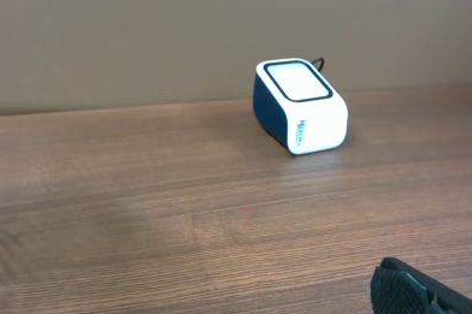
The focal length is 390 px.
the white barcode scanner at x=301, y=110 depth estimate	19 in
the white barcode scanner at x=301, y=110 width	5 in
